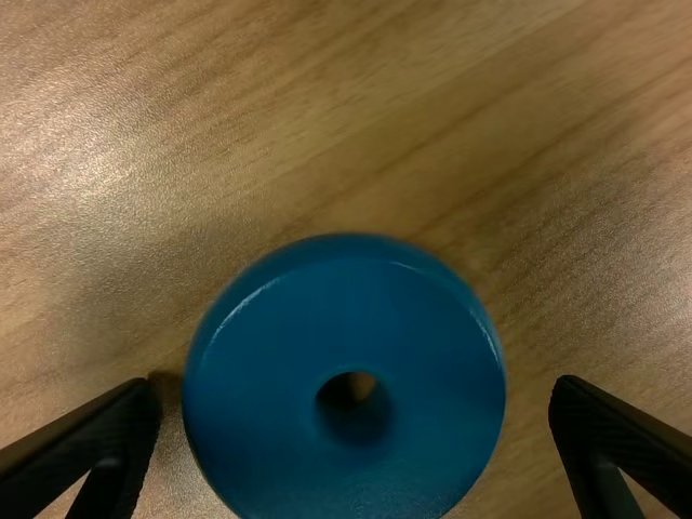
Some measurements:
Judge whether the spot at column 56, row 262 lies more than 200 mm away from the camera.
Nope
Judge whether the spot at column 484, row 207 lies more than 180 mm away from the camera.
Nope
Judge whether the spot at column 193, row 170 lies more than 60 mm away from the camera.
Yep
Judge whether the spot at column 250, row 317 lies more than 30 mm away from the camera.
Yep
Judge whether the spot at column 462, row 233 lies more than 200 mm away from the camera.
Nope
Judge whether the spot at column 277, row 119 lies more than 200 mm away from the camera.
Nope
